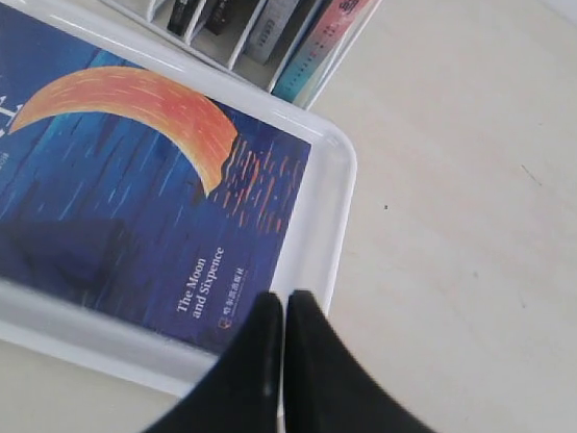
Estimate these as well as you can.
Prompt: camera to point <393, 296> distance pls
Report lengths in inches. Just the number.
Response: 12.9

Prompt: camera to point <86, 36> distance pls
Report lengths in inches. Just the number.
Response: 12.5

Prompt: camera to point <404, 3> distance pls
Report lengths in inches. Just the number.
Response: 18.1

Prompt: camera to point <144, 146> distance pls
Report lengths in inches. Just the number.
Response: 11.6

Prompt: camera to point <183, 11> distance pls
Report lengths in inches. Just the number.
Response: 13.2

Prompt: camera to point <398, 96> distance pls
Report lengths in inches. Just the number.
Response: 16.0

